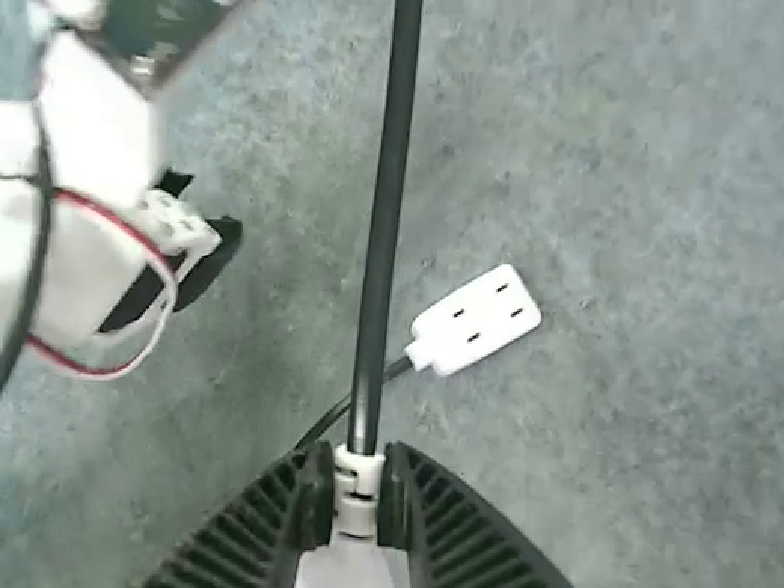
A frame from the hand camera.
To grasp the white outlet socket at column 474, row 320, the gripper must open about 30 millimeters.
